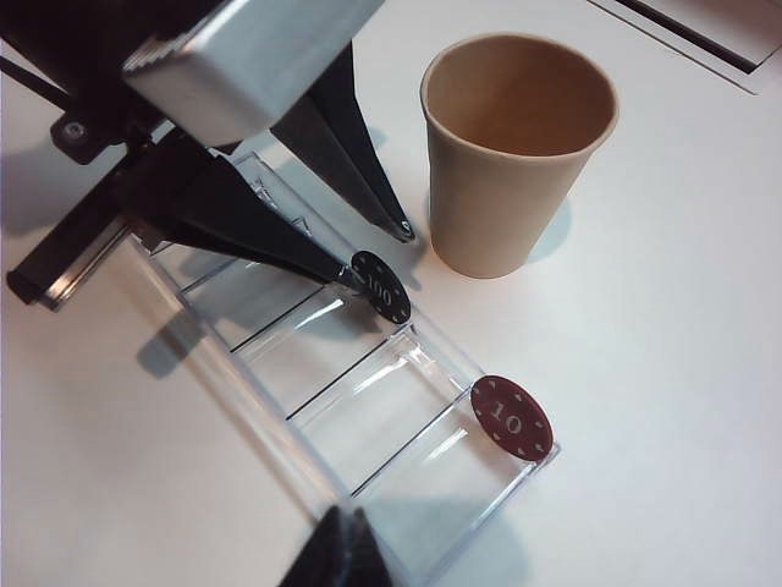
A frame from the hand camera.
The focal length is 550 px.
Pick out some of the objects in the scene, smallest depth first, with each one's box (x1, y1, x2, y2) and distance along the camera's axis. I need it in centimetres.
1. red poker chip: [470, 375, 554, 461], 21.9 cm
2. clear plastic tray: [137, 155, 558, 585], 24.3 cm
3. brown paper cup: [420, 33, 618, 278], 26.3 cm

